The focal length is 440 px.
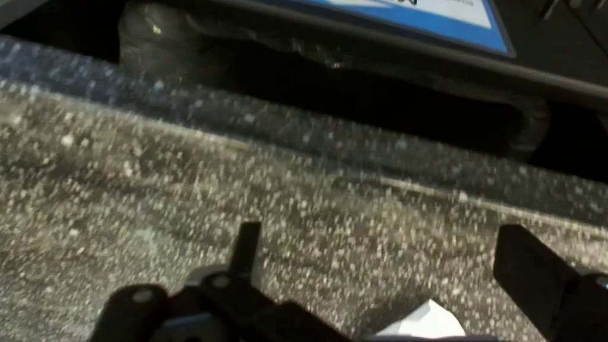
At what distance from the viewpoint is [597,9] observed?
0.465m

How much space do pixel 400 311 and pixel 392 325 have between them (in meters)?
0.015

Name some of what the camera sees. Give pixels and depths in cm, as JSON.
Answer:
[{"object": "bin", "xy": [331, 55], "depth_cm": 36.5}]

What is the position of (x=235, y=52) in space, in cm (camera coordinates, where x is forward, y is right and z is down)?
(45.1, -7.1, -12.1)

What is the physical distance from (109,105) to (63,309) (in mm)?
204

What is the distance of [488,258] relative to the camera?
20.9 cm

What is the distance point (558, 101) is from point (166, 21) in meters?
0.325

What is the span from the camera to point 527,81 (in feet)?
1.100

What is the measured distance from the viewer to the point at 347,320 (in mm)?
265

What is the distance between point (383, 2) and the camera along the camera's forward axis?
14.54 inches

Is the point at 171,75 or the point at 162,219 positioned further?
the point at 171,75

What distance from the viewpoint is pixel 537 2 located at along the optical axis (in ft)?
1.457

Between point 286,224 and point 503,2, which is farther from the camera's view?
point 503,2

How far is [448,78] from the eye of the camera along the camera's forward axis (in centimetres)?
34.7

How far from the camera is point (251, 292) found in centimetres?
11.1

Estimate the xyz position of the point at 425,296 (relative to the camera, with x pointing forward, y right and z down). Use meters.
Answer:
(0.236, 0.065, 0.067)

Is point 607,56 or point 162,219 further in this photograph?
point 607,56

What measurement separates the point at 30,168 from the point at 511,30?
37.1 cm
